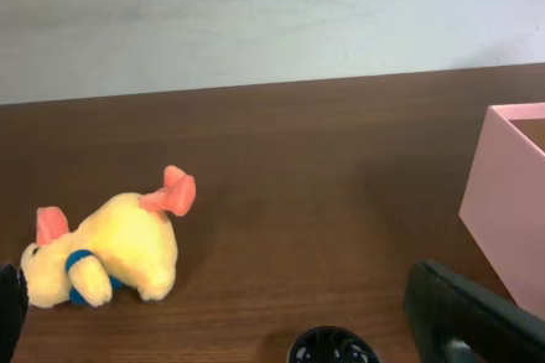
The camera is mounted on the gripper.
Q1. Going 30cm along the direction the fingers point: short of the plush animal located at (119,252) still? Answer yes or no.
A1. no

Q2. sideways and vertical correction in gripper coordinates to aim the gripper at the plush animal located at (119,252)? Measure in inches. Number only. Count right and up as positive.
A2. [-3, -5]

